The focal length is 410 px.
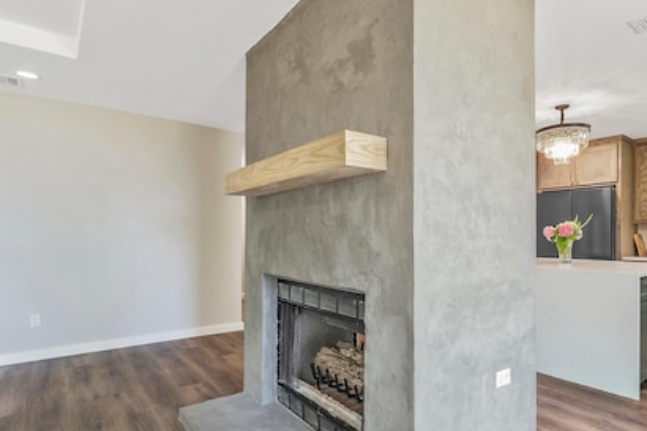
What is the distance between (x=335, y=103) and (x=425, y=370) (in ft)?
4.21

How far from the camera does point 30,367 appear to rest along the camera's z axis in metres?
3.71

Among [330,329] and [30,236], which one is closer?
[330,329]

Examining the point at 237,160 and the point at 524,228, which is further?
the point at 237,160

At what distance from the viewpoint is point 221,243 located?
5006 millimetres

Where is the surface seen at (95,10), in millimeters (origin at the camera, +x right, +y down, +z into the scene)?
(-1324, -1185, 2529)

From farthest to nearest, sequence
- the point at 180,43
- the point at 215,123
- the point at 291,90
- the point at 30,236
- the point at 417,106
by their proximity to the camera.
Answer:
1. the point at 215,123
2. the point at 30,236
3. the point at 180,43
4. the point at 291,90
5. the point at 417,106

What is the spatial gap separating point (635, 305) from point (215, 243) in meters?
4.17

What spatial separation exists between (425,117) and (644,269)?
263 cm

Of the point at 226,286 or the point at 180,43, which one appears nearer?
the point at 180,43

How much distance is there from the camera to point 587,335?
294cm

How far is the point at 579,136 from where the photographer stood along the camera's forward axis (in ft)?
11.6

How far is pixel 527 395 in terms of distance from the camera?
6.28 feet

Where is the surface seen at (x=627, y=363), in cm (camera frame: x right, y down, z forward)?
(215, 105, 269)

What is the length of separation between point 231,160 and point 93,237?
1732 mm

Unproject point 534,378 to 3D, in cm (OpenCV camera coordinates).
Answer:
(107, 83, 195)

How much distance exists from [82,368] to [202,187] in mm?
2227

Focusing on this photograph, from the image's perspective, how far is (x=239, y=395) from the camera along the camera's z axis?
109 inches

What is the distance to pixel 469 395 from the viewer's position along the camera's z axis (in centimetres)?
166

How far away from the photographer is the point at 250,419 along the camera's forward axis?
94.4 inches

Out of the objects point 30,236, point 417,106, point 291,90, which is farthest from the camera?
point 30,236

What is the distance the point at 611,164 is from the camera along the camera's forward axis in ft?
16.3

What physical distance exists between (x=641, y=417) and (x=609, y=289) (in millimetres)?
855
